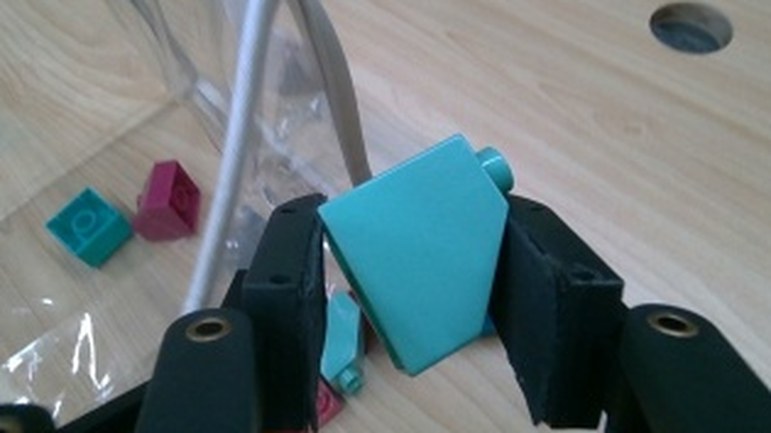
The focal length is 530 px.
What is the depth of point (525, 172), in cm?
30.2
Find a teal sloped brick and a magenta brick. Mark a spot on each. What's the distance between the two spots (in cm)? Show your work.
Teal sloped brick: at (422, 265), depth ≈ 8.8 cm
Magenta brick: at (170, 199), depth ≈ 28.5 cm
Difference across the image ≈ 11.3 cm
Depth difference = 28.5 - 8.8 = 19.7 cm
Total distance = sqrt(difference across the image^2 + depth difference^2) = sqrt(11.3^2 + 19.7^2) = 22.7 cm
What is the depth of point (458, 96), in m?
0.34
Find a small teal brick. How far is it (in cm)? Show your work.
Pixel: (91, 226)
Opposite edges: (68, 204), (115, 250)
Span in the image = sqrt((115 - 68)^2 + (250 - 204)^2) = 66 px
Actual span ≈ 3.8 cm
Distance from the camera = focal length * actual span / span in the image = 530 * 3.8 / 66 = 30.5 cm
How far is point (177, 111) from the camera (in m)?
0.36
